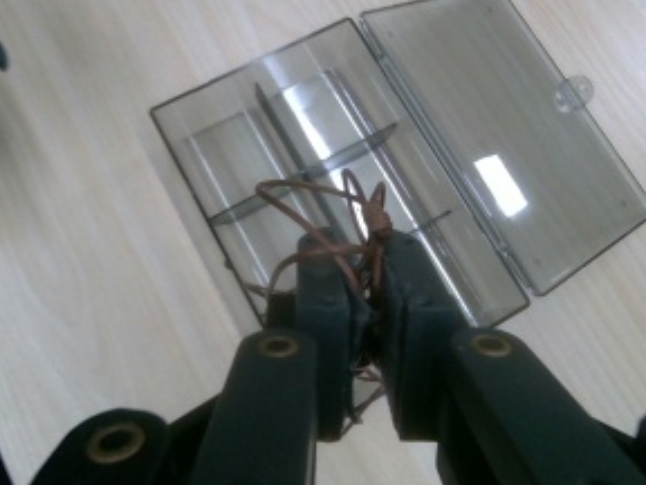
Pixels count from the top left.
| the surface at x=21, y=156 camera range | 0.29 meters |
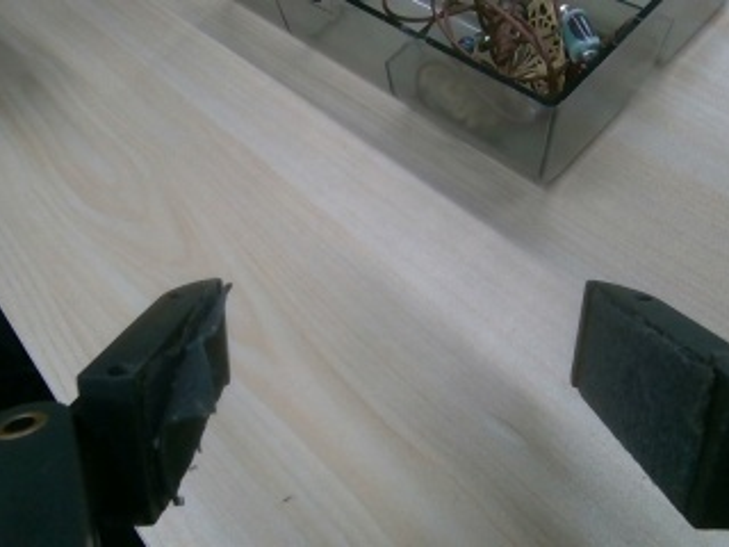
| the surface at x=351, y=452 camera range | 0.14 meters |
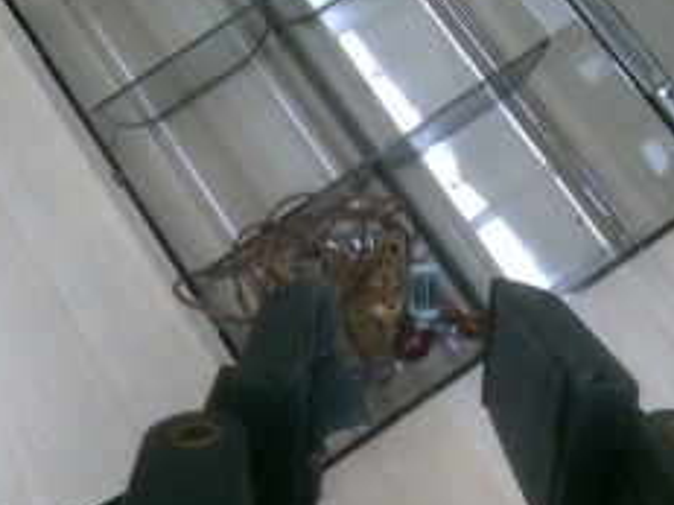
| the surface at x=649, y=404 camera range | 0.19 meters |
